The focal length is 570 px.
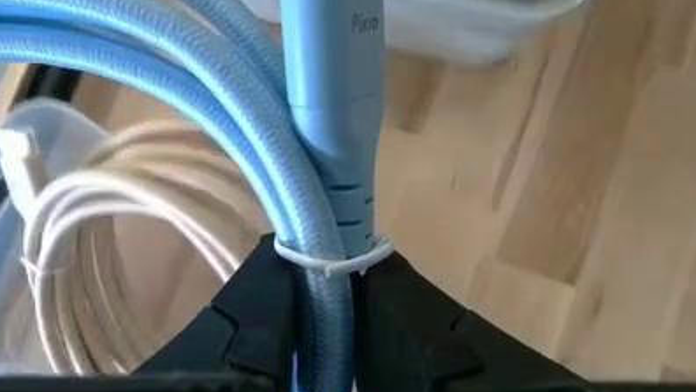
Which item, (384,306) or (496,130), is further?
(496,130)

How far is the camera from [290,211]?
0.283 feet

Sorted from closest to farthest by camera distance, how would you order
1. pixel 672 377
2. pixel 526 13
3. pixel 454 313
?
pixel 454 313 → pixel 526 13 → pixel 672 377

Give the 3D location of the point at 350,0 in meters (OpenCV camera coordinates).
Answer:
(0.000, -0.027, 0.078)

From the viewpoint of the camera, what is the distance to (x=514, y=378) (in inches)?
2.43

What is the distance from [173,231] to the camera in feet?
0.932

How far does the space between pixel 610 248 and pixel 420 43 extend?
0.131 meters

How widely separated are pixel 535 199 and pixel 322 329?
220mm

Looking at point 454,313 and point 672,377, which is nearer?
point 454,313

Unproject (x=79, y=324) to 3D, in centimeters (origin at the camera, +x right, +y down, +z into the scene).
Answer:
(-11.1, 5.3, 22.5)

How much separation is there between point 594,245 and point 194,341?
25.6 centimetres

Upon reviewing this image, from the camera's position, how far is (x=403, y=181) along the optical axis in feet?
0.945

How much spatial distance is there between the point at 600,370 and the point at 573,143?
10.5cm

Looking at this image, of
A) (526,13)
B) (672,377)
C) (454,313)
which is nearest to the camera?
(454,313)

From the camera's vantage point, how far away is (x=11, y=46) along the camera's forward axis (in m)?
0.087

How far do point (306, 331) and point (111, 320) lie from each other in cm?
17.6

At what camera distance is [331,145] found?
8.6 cm

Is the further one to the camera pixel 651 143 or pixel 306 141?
pixel 651 143

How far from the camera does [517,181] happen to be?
0.944ft

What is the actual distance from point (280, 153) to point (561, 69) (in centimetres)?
24.5

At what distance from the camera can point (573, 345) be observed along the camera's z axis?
27.9 cm

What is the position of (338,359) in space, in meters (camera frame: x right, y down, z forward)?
(-0.002, 0.025, 0.090)

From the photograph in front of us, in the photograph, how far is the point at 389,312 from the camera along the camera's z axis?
0.079 m
